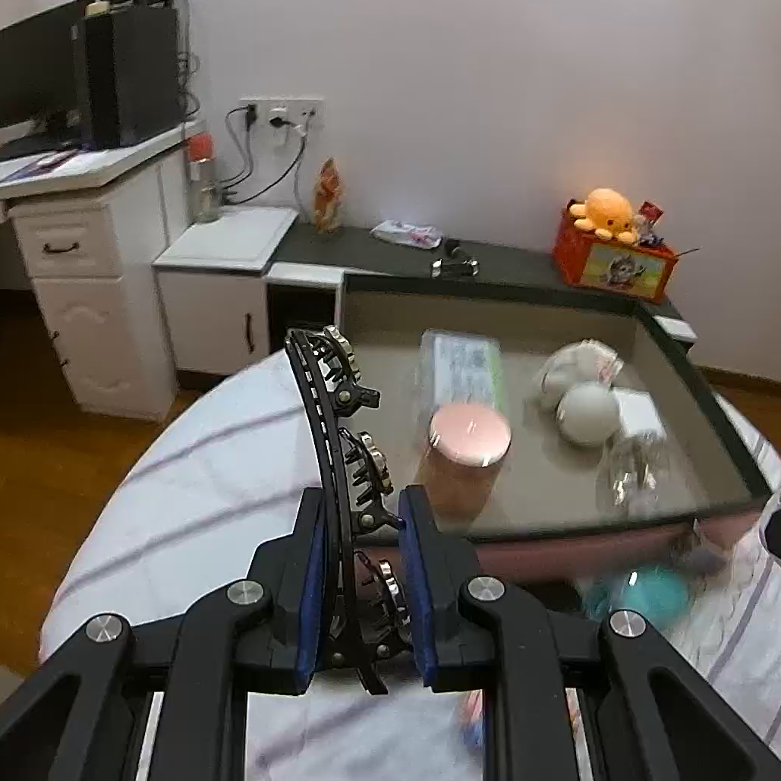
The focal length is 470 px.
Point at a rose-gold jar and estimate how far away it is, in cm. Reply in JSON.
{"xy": [468, 434], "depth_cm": 24.4}
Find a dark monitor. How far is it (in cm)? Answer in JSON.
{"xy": [26, 61], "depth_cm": 89.4}
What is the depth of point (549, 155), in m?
1.177
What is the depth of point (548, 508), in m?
0.270
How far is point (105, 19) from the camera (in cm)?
71.9
